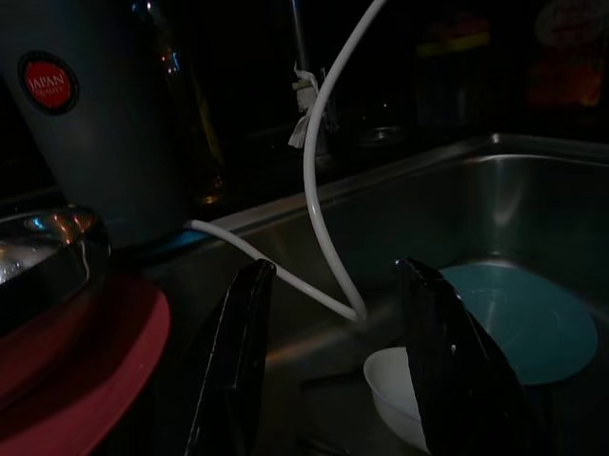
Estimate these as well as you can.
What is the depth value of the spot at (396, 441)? It's 14.9 inches away.
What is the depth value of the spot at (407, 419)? It's 12.8 inches away.
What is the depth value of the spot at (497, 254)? It's 21.5 inches away.
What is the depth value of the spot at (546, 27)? It's 19.4 inches away.
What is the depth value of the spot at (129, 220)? It's 14.3 inches away.
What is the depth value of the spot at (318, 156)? It's 19.8 inches away.
